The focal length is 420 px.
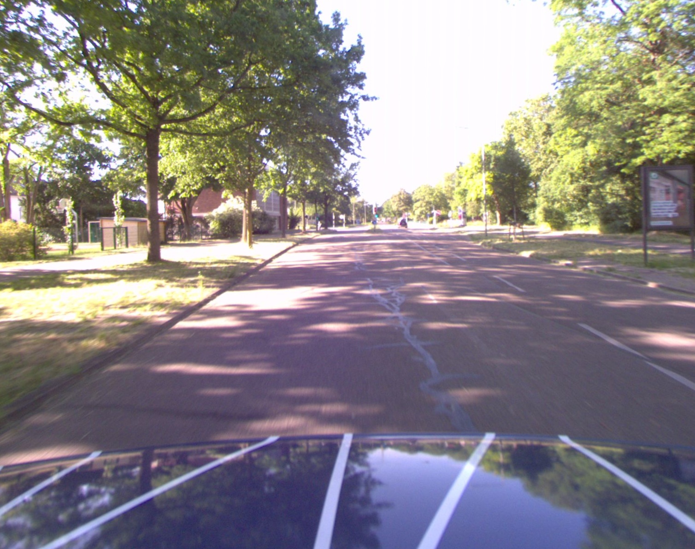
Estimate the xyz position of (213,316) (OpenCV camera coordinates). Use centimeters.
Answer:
(-249, 74, 797)

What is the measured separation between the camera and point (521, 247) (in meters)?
20.8

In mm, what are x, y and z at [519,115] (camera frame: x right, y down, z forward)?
(24937, -23009, 58486)

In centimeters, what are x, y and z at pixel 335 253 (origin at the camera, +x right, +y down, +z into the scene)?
(-61, -111, 2121)

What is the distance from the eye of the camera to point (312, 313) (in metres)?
7.76

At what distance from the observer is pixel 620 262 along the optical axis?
14.2 m

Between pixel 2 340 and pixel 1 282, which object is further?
pixel 1 282

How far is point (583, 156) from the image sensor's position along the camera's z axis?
29.7m

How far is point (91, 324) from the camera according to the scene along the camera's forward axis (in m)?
7.10

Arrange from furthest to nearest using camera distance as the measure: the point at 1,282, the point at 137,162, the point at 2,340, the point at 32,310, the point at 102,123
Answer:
the point at 137,162 > the point at 102,123 > the point at 1,282 > the point at 32,310 > the point at 2,340

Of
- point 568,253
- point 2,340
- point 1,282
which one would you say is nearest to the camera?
point 2,340

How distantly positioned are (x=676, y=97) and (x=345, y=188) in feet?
192

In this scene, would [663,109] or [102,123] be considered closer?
[102,123]

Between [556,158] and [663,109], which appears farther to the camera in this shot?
[556,158]

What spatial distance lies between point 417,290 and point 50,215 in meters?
47.5

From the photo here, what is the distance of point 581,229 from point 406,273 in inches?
1078

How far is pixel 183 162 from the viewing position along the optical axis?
22.6m

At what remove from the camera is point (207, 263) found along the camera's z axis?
657 inches

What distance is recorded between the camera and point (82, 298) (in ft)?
30.7

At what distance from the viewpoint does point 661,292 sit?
9.72 meters

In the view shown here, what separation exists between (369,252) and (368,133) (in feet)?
37.6

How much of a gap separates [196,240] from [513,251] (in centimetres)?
2775

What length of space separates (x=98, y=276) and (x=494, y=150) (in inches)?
1982
